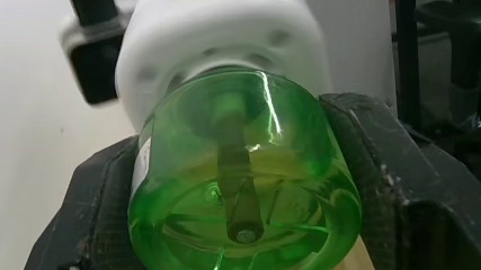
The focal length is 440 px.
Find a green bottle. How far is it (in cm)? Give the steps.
Position in the image: (246, 212)
Endpoints: (130, 229), (337, 145)
Size in the image = sqrt((337 - 130)^2 + (229 - 145)^2) = 223 px
Real size ≈ 4.1 cm
Depth = focal length * real size / size in the image = 440 * 4.1 / 223 = 8.1 cm
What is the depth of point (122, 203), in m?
0.08
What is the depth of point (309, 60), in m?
0.11
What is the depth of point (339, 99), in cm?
9.3
